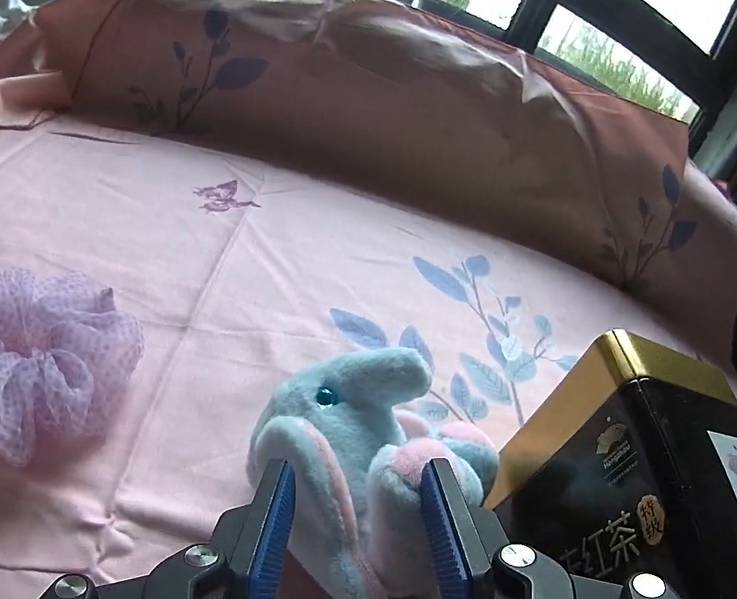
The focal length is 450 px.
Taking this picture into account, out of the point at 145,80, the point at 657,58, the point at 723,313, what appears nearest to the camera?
the point at 145,80

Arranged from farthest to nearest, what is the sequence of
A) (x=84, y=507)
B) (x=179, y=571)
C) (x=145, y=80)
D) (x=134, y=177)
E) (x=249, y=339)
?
(x=145, y=80)
(x=134, y=177)
(x=249, y=339)
(x=84, y=507)
(x=179, y=571)

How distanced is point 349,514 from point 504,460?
0.096 m

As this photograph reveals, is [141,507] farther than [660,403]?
Yes

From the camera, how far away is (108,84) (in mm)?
430

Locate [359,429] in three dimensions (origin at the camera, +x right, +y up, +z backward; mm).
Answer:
(-3, -45, -152)

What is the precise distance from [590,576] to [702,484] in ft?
0.156

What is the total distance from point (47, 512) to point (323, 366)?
0.134m

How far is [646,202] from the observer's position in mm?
489

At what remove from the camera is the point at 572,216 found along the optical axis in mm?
498

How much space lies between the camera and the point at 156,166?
36.0 cm

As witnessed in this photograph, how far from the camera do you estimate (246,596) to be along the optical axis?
0.065 metres

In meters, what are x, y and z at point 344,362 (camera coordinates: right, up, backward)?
(-0.009, -0.023, -0.164)

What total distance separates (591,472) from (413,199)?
1.231 feet

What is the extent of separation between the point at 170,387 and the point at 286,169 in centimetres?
28.4

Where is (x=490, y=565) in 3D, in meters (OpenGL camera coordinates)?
(0.024, -0.050, -0.072)

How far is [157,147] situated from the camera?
389mm

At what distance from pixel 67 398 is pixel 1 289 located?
3.05 inches

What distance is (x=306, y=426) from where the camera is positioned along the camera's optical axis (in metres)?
0.133

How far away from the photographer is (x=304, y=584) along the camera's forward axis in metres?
0.153

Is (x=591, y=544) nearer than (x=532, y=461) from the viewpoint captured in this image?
Yes

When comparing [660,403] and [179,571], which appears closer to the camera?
[179,571]

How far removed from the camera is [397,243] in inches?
15.15
